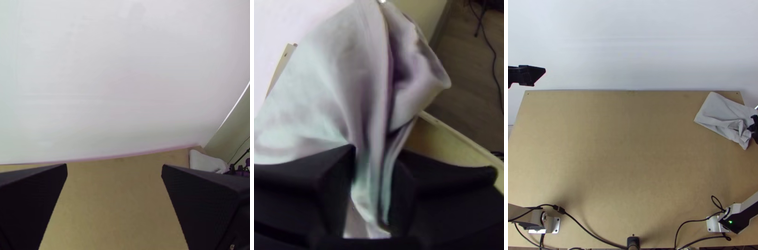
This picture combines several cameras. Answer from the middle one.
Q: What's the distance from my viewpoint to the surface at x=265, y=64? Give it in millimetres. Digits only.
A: 252
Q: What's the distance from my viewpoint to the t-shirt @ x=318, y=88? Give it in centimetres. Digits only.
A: 12.2
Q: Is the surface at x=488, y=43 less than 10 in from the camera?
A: No
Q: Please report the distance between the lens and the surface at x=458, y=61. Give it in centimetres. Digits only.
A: 84.4
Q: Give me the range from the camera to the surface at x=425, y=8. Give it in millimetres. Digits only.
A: 620
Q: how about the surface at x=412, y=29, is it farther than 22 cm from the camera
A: No
